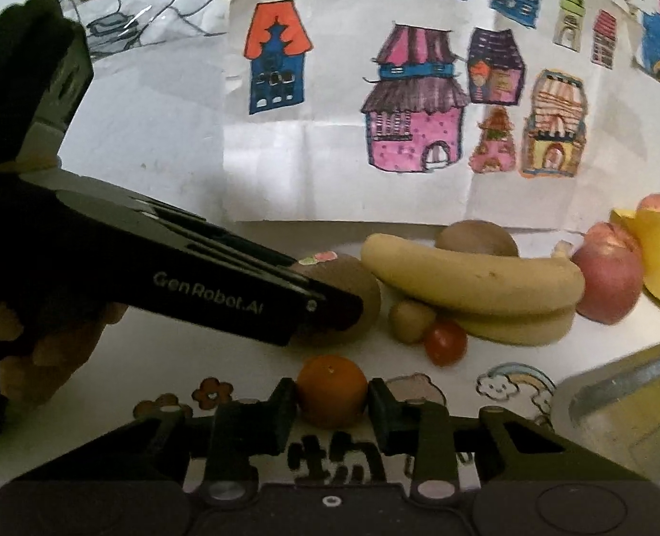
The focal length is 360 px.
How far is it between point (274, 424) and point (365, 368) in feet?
0.352

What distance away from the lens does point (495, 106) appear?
23.6 cm

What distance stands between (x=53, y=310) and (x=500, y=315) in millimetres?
201

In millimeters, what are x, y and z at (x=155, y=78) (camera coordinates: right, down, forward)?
(-115, -129, 194)

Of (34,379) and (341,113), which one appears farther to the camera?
(341,113)

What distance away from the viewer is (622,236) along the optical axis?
256 mm

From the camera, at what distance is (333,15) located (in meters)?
0.192

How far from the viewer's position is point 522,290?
0.533 feet

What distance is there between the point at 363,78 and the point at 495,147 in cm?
11.8

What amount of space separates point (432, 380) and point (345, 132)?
16.8 cm

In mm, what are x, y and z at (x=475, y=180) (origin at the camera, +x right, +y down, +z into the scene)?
(114, -71, 261)

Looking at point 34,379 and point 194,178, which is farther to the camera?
point 194,178

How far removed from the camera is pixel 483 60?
0.216m

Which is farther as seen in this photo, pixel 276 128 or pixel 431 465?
pixel 276 128

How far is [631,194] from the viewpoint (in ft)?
0.986

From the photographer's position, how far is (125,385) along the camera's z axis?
0.544 feet

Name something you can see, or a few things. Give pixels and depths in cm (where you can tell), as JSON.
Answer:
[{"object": "metal tray", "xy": [634, 412]}, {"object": "small orange", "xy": [333, 395], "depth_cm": 12.1}]

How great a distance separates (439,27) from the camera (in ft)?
0.663
